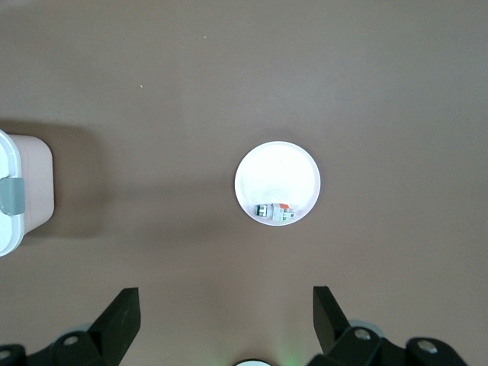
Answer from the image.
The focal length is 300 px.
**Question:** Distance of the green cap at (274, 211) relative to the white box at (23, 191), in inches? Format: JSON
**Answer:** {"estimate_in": 18.4}

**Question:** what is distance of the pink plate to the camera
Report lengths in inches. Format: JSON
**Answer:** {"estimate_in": 25.6}

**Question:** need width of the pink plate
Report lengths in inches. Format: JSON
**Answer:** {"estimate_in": 7.4}

